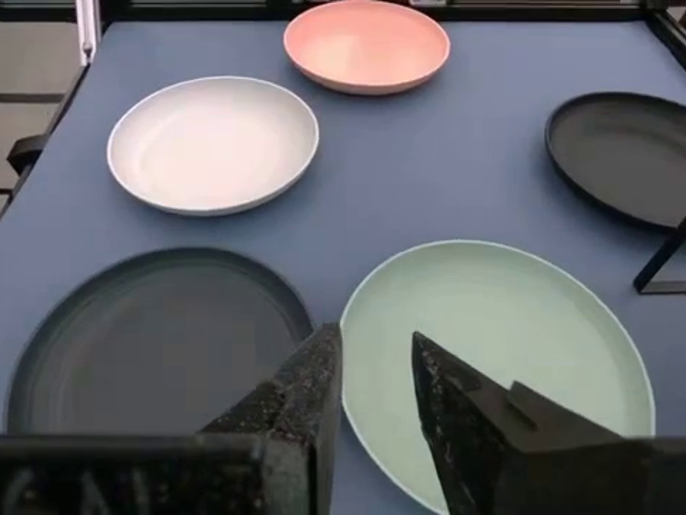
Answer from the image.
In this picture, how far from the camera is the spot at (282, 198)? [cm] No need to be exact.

41 centimeters

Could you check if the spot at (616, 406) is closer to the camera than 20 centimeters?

no

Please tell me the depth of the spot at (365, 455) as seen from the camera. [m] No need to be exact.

0.28 meters

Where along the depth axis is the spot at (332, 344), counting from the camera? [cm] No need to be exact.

9 centimeters

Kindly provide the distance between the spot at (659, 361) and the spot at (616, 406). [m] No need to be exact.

0.07 meters

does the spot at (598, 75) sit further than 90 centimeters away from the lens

no

